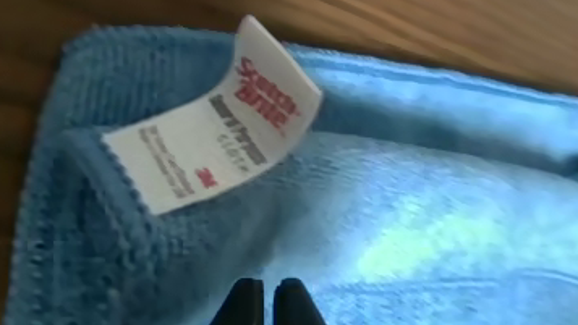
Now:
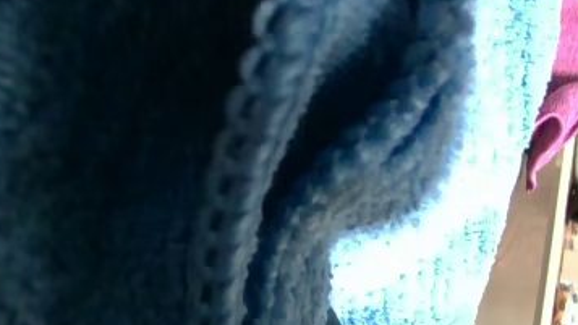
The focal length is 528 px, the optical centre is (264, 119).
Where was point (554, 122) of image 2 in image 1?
out of view
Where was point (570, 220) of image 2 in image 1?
out of view
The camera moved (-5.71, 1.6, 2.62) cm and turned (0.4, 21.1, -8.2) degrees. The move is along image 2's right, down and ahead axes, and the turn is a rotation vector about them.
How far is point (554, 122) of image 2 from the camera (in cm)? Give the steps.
Same point in image 1: out of view, so can't triangulate
Depth ≈ 38.0 cm
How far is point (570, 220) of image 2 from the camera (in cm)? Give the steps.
Same point in image 1: out of view, so can't triangulate
Depth ≈ 120.7 cm
